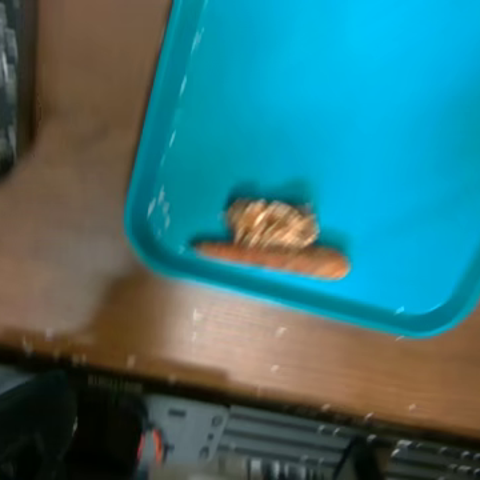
fingertip-to-black tray seen at (12,80) distance: 28.7 cm
